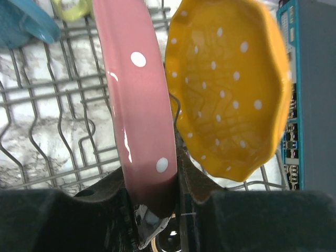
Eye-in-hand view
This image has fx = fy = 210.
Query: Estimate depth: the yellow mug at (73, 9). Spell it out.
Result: two hundred fifty-four millimetres
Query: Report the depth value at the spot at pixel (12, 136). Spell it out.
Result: two hundred fifty millimetres
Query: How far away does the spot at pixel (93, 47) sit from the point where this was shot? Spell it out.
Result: two hundred eighty-four millimetres
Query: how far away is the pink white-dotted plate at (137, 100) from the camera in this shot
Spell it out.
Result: eighty-nine millimetres
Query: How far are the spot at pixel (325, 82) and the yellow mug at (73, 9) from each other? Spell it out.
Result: four hundred two millimetres
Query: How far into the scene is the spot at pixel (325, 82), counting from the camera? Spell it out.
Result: three hundred forty-five millimetres
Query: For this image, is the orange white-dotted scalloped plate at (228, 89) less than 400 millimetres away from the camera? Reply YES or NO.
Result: YES
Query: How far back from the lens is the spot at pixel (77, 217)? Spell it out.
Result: forty-six millimetres
